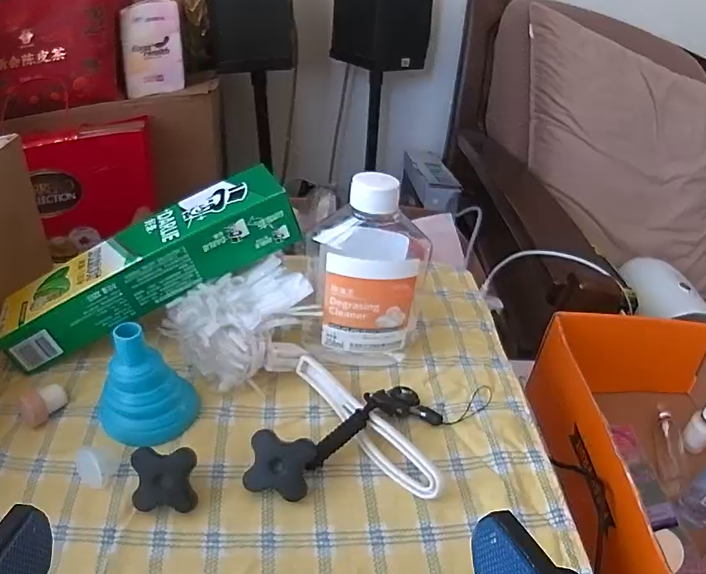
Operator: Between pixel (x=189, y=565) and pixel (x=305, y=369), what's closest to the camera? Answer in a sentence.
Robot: In the depth comparison of pixel (x=189, y=565) and pixel (x=305, y=369), the closer one is pixel (x=189, y=565).
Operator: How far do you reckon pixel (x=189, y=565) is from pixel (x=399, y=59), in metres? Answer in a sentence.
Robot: As the crow flies, pixel (x=189, y=565) to pixel (x=399, y=59) is 0.941 m.
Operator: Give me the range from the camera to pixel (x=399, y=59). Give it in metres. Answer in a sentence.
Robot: Judging by eye, pixel (x=399, y=59) is 0.932 m from the camera.
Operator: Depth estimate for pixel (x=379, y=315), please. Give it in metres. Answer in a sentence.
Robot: The camera's distance to pixel (x=379, y=315) comes out to 0.337 m.
